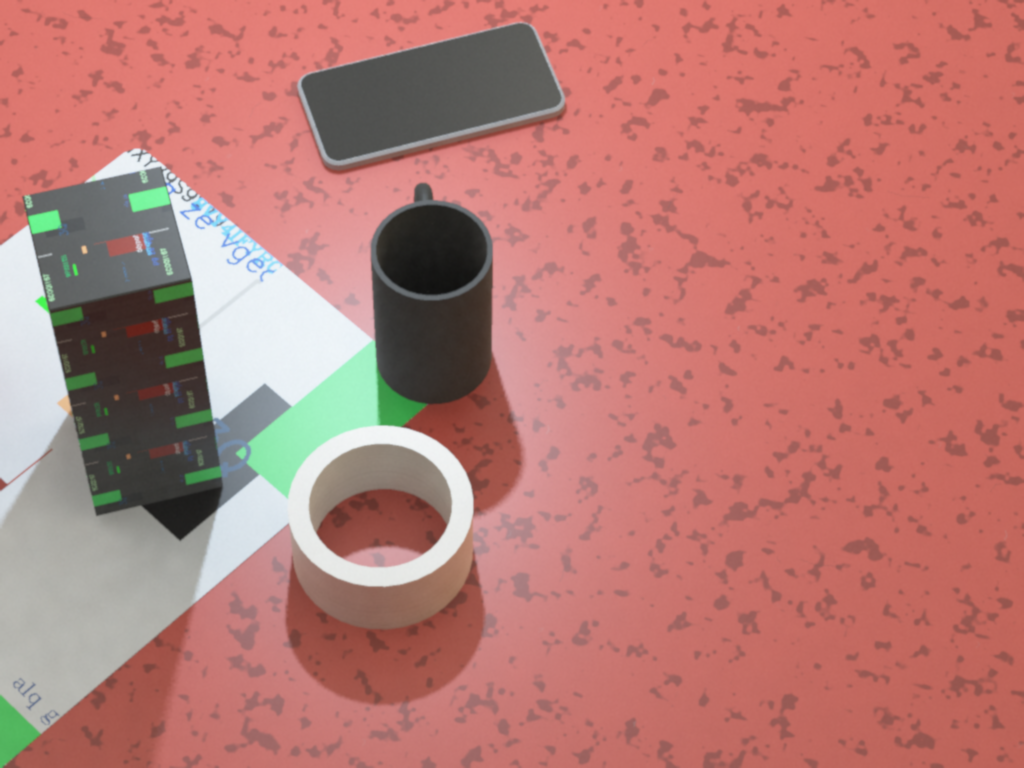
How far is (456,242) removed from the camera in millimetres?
1500

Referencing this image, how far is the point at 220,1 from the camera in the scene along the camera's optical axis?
1686 mm

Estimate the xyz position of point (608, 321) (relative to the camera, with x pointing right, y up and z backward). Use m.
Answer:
(0.055, 0.036, -1.561)

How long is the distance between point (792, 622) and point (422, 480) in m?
0.213

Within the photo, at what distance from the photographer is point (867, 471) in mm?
1509

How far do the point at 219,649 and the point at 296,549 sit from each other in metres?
0.069

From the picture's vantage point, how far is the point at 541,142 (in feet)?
5.348

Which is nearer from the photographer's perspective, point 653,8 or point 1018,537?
point 1018,537

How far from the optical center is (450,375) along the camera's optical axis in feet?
4.941

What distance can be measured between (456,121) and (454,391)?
0.193m

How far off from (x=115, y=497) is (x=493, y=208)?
11.49 inches

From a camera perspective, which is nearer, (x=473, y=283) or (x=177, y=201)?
(x=473, y=283)

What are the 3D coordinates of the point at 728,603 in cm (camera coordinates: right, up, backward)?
(11.6, -11.8, -146.3)

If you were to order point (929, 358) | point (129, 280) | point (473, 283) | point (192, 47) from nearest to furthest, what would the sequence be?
point (129, 280)
point (473, 283)
point (929, 358)
point (192, 47)

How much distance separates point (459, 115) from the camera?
1.630 metres

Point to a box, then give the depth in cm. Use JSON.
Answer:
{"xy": [127, 337], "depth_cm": 135.5}

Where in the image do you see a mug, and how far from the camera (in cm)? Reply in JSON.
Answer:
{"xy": [432, 328], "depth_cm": 146.4}

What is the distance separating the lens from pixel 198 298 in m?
1.565

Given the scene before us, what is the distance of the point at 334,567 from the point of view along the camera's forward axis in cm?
141.6
